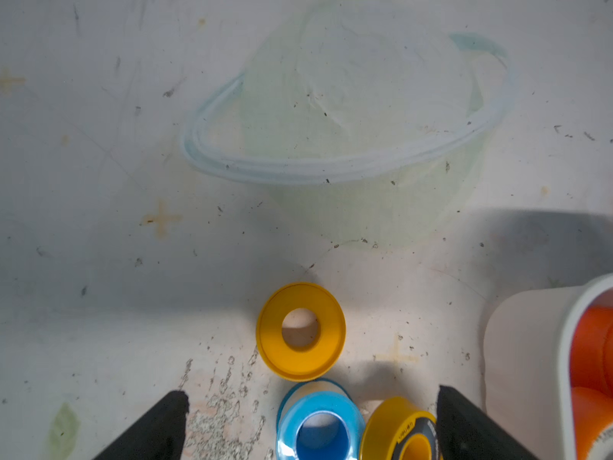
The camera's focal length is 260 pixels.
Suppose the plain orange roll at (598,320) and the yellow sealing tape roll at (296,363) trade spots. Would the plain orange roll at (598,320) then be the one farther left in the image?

yes

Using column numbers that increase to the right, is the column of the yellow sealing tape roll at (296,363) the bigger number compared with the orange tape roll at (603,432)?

no

